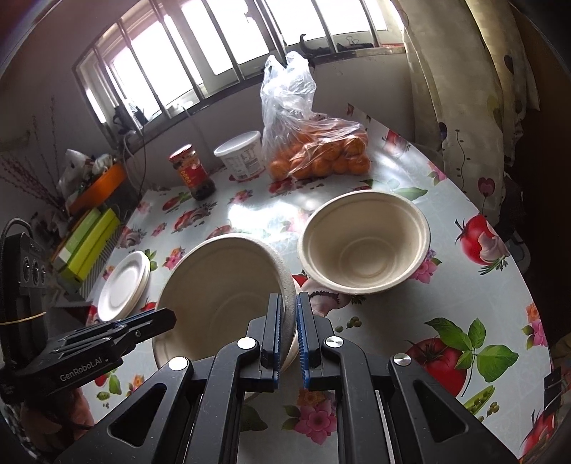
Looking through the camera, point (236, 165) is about 47.3 centimeters away.
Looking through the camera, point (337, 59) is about 44.5 centimeters away.
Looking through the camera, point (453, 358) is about 13.0 centimeters away.
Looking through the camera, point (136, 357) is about 24.8 centimeters away.
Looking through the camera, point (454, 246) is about 20.2 centimeters away.
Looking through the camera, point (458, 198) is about 22.4 centimeters away.
